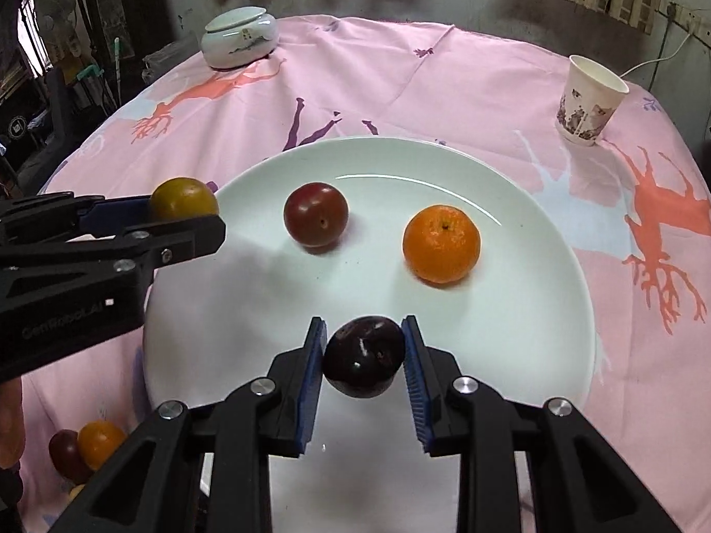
Question: The orange tangerine vs the white lidded ceramic jar: which is smaller in real life?
Answer: orange tangerine

Question: Which direction in the image, down or up, should the white lidded ceramic jar be moved toward the white plate seen at column 525, row 348?
Answer: down

Question: I need the red plum seen at column 315, row 214 at the paper cup. Do I move it left or right in the picture?
Answer: right

Question: Picture-wise, is the paper cup up or down from the yellow-green fruit seen at column 184, row 198?
Answer: up

Question: which way does the red plum seen at column 315, row 214 need to move to get to the white plate seen at column 525, row 348? left or right?
Answer: right

